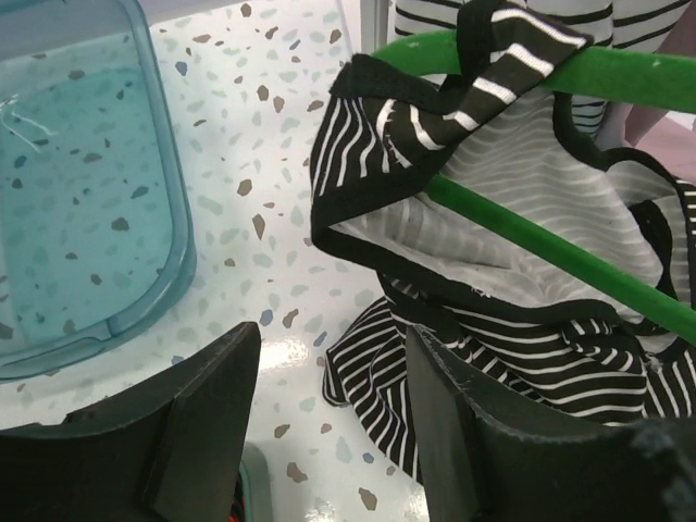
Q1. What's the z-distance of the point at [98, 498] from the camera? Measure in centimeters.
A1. 5.6 centimeters

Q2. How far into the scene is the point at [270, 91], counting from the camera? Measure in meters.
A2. 0.457 meters

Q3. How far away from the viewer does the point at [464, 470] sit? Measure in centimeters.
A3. 7.3 centimeters

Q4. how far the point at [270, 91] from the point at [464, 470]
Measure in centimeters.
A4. 45.7 centimeters

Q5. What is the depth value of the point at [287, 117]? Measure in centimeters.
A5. 44.6 centimeters

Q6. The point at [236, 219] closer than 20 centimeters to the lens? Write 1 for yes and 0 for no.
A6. 0

